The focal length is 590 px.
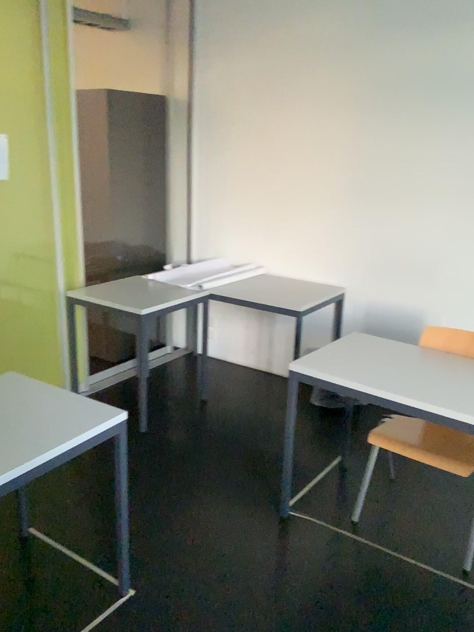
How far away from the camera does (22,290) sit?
130 inches

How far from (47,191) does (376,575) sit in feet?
8.34

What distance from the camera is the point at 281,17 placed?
11.8 ft

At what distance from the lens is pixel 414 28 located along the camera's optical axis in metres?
3.18

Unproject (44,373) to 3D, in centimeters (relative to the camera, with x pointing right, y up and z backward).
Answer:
(-117, -35, -356)

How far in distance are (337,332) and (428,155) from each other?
1.20m

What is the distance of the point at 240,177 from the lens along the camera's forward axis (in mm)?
4021

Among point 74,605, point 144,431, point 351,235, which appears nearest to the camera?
point 74,605

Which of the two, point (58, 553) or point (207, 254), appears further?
point (207, 254)

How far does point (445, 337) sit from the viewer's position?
2670 millimetres

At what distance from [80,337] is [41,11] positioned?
73.5 inches

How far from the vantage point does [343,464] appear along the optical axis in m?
3.05

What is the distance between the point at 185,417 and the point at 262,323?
1.02m

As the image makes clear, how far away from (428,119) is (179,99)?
1.78 metres

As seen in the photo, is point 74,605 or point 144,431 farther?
point 144,431

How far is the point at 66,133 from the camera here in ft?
10.8

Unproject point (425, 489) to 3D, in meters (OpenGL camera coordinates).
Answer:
(0.91, -0.83, -2.83)

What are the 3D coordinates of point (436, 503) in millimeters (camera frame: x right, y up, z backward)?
(922, -865, -2722)

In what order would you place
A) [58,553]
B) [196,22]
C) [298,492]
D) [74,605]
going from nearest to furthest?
[74,605], [58,553], [298,492], [196,22]

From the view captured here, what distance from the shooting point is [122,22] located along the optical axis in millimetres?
4274

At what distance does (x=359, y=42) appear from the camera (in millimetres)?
3365

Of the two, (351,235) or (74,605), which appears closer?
(74,605)

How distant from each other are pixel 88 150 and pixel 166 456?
6.82 ft
